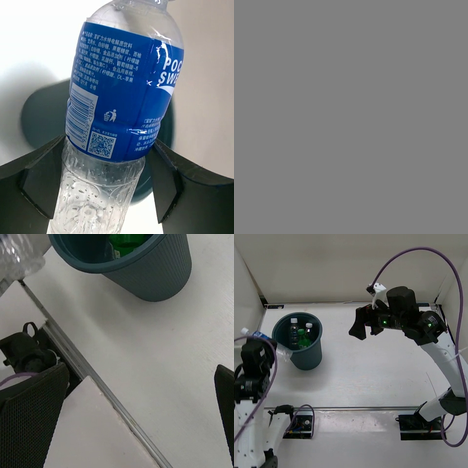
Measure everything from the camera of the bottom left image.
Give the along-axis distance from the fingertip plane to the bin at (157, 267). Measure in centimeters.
26.9 cm
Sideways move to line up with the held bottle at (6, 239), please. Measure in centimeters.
19.6 cm left
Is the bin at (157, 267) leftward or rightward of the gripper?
Right
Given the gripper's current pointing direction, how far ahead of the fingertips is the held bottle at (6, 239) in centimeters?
23.9 cm
